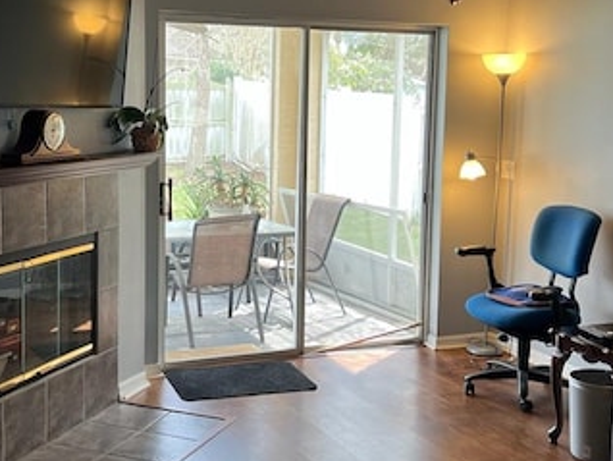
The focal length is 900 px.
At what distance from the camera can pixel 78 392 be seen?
4.27 meters

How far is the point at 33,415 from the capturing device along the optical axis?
394cm

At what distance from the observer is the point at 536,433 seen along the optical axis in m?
4.42

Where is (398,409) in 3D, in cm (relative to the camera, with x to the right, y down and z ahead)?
(47, 92, 469)

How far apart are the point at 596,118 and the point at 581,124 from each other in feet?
0.40

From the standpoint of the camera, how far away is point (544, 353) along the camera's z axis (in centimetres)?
560

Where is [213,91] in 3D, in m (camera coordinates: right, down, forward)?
(-0.53, -0.79, 5.06)

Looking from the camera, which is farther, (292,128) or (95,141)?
(292,128)

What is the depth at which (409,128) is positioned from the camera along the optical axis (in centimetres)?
571

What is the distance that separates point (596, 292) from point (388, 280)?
1.32 meters

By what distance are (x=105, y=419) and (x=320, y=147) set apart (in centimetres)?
208

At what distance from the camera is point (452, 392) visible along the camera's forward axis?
499 cm

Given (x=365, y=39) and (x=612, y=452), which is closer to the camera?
(x=612, y=452)

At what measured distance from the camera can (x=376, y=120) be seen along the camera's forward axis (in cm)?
561

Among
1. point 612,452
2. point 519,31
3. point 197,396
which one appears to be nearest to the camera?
point 612,452

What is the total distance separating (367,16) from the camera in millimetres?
5310

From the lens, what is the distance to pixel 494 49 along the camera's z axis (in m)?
5.68

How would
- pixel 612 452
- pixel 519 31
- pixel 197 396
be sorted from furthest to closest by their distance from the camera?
pixel 519 31
pixel 197 396
pixel 612 452

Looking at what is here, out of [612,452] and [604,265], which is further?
[604,265]

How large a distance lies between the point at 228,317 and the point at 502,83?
2.25 metres

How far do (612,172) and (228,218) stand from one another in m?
2.15

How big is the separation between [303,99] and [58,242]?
1904 millimetres

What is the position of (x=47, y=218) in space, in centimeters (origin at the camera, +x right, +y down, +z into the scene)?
(-114, -5, 390)
